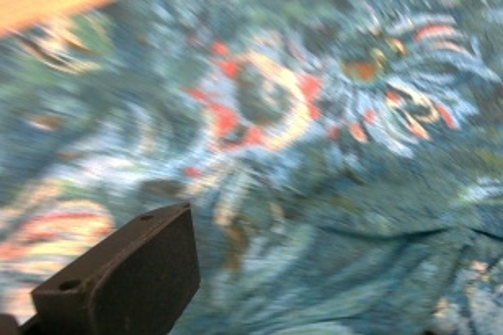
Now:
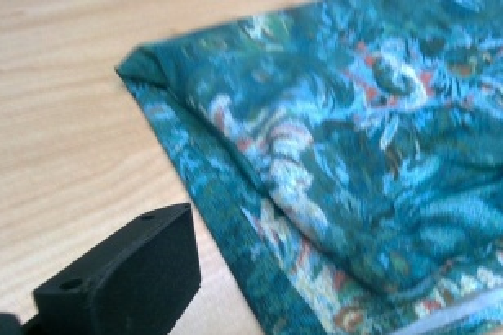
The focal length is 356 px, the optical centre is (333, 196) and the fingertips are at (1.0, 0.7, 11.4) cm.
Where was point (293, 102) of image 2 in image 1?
[78, 164]
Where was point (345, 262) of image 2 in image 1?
out of view
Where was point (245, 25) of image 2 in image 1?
[35, 35]
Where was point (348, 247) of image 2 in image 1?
out of view
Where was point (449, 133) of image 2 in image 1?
[326, 184]
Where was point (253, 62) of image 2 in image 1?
[29, 100]
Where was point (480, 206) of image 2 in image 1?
out of view
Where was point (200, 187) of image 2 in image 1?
out of view
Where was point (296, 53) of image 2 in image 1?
[121, 68]
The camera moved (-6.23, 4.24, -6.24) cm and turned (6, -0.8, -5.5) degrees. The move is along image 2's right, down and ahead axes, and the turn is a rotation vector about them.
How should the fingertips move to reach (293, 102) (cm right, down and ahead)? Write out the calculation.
In image 1: (78, 164)
Lens distortion: small
With the camera's turn undone = (78, 164) rotated by (-6, 0.8, 5.5) degrees = (90, 178)
Disparity in x = 90 - 293 = -203 px
Pixels from centre = 90 - 333 = -243 px
Depth = (focal length × move right - pixels from centre × move ahead) / disparity = (356 × (-6.23) - (-243) × (-6.24)) / (-203) = (-2217.88 - 1516.32) / (-203) = -3734.2 / (-203) = 18.4 cm
Right of the camera = (x - centre x) × depth / focal length = (293 - 333) × 18.4 / 356 = -2.1 cm
Down from the camera = (y - centre y) × depth / focal length = (102 - 196) × 18.4 / 356 = -4.9 cm
From the fingertips = (right, down, depth) - fingertips = (-2.1, -4.9, 18.4) - (1.0, 0.7, 11.4) = (-3.1, -5.6, 7.0) cm
Between the fingers? no
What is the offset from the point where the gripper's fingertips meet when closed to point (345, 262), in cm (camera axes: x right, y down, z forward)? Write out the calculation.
In image 1: out of view, so can't triangulate
Depth ≈ 13.9 cm
Right of the camera = (x - centre x) × depth / focal length = (345 - 333) × 13.9 / 356 = 0.5 cm
Down from the camera = (y - centre y) × depth / focal length = (262 - 196) × 13.9 / 356 = 2.6 cm
From the fingertips = (right, down, depth) - fingertips = (0.5, 2.6, 13.9) - (1.0, 0.7, 11.4) = (-0.5, 1.9, 2.5) cm
Between the fingers? no
